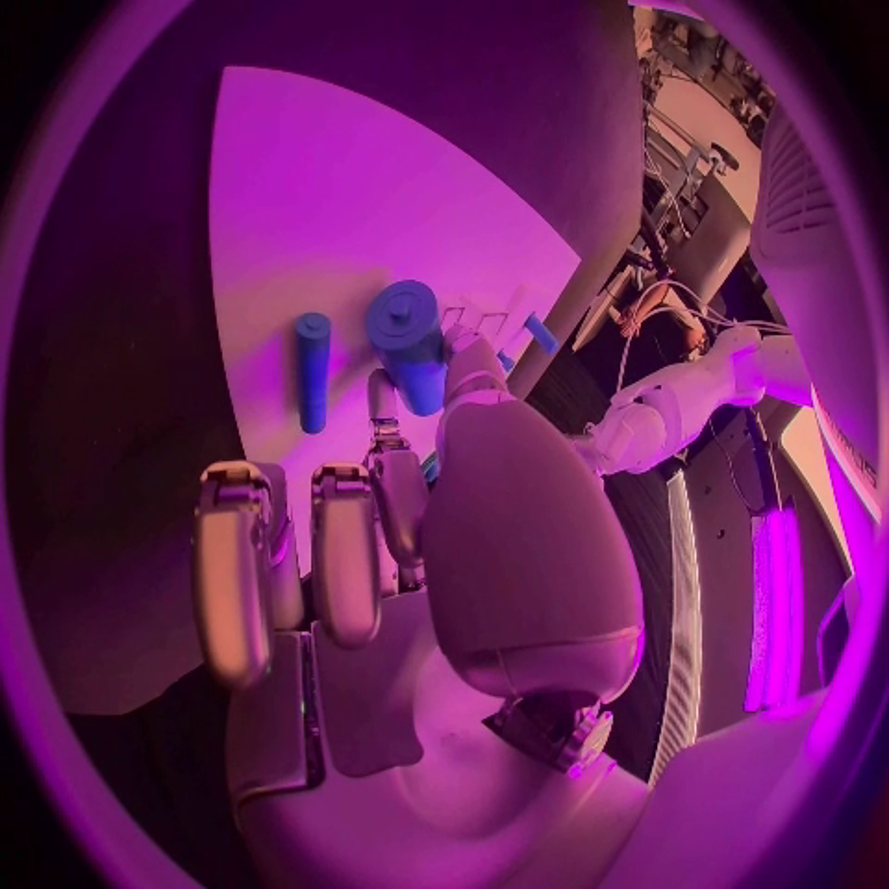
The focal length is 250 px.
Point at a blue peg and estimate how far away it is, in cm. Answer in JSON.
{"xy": [312, 367], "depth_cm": 9.1}
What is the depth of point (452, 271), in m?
0.14
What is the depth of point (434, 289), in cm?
13.6
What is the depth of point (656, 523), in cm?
158.4
